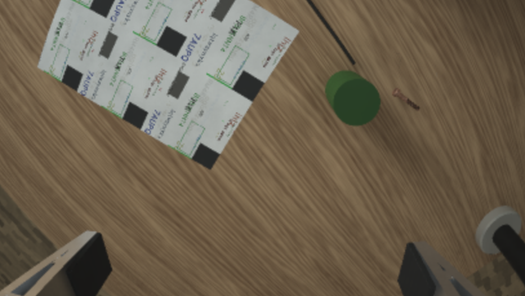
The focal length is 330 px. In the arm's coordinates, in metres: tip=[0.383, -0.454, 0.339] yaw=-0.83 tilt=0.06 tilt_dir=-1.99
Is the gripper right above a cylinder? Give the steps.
Cylinder: pixel (352, 97)
Going straight down, the gripper lands at: (270, 78)
Offset right in the image ≈ 0.085 m
Offset up in the image ≈ -0.006 m
Image right, in the arm's axes = (cos(yaw), sin(yaw)) = (cos(-0.83), sin(-0.83)) = (0.675, -0.738)
Image up, in the arm's axes = (-sin(yaw), cos(yaw)) = (0.738, 0.675)
Move = offset right × image right + offset up × image up = 0.085 × (0.675, -0.738) + (-0.006) × (0.738, 0.675) = (0.053, -0.067) m
Goal = tip + move = (0.383, -0.454) + (0.053, -0.067) = (0.436, -0.521) m
Length of the move = √(0.053² + (-0.067)²) = 0.085 m
Lined up (within 0.02 m)? 0.085 ≥ 0.02, so no
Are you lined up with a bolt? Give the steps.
Bolt: pixel (404, 98)
Going straight down, the gripper lands at: (270, 78)
Offset right in the image ≈ 0.164 m
Offset up in the image ≈ -0.016 m
Image right, in the arm's axes = (cos(yaw), sin(yaw)) = (cos(-0.83), sin(-0.83)) = (0.675, -0.738)
Image up, in the arm's axes = (-sin(yaw), cos(yaw)) = (0.738, 0.675)
Move = offset right × image right + offset up × image up = 0.164 × (0.675, -0.738) + (-0.016) × (0.738, 0.675) = (0.099, -0.132) m
Goal = tip + move = (0.383, -0.454) + (0.099, -0.132) = (0.482, -0.586) m
Length of the move = √(0.099² + (-0.132)²) = 0.165 m
Lined up (within 0.02 m)? 0.165 ≥ 0.02, so no
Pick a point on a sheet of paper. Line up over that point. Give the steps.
Sheet of paper: pixel (161, 44)
Going straight down, the gripper lands at: (270, 78)
Offset right in the image ≈ -0.132 m
Offset up in the image ≈ 0.047 m
Image right, in the arm's axes = (cos(yaw), sin(yaw)) = (cos(-0.83), sin(-0.83)) = (0.675, -0.738)
Image up, in the arm's axes = (-sin(yaw), cos(yaw)) = (0.738, 0.675)
Move = offset right × image right + offset up × image up = -0.132 × (0.675, -0.738) + 0.047 × (0.738, 0.675) = (-0.054, 0.129) m
Goal = tip + move = (0.383, -0.454) + (-0.054, 0.129) = (0.329, -0.325) m
Length of the move = √((-0.054)² + 0.129²) = 0.140 m
Lined up before the move (within 0.02 m)? 0.140 ≥ 0.02, so no
